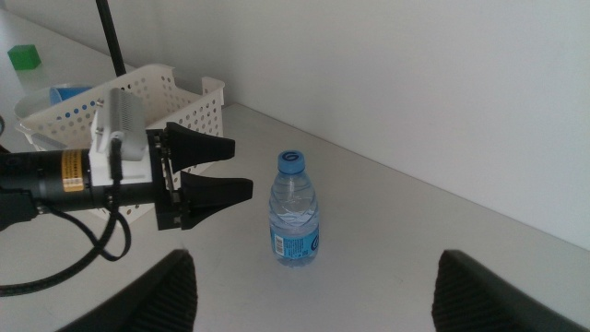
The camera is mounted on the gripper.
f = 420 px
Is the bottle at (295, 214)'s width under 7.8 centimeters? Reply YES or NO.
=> YES
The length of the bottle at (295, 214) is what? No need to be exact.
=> 14 centimeters
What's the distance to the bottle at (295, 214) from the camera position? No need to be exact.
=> 50 centimeters
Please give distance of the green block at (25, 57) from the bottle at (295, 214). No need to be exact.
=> 95 centimeters
